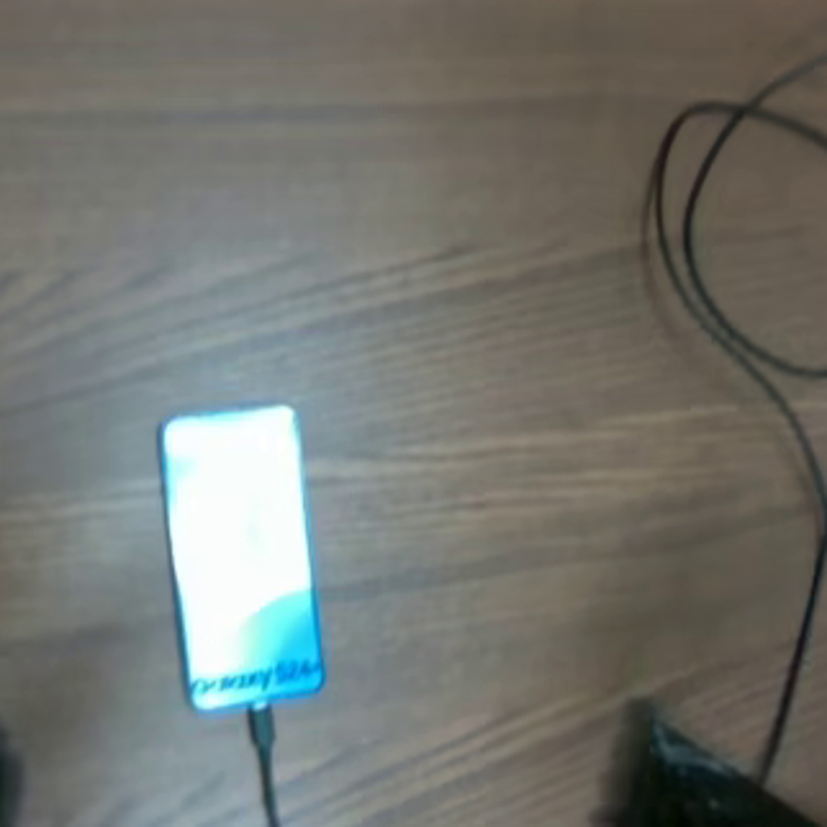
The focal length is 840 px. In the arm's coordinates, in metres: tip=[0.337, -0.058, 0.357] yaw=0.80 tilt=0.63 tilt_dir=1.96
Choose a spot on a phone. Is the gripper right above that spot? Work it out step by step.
Phone: pixel (232, 453)
Where the gripper would land: (129, 600)
Gap right in the image ≈ 0.052 m
Gap up in the image ≈ 0.080 m
Image right, in the arm's axes = (cos(yaw), sin(yaw)) = (cos(0.80), sin(0.80)) = (0.697, 0.717)
Image up, in the arm's axes = (-sin(yaw), cos(yaw)) = (-0.717, 0.697)
Move = gap right × image right + gap up × image up = 0.052 × (0.697, 0.717) + 0.080 × (-0.717, 0.697) = (-0.021, 0.093) m
Goal = tip + move = (0.337, -0.058) + (-0.021, 0.093) = (0.316, 0.035) m
Distance to move = √((-0.021)² + 0.093²) = 0.095 m
Lined up (within 0.02 m)? 0.095 ≥ 0.02, so no
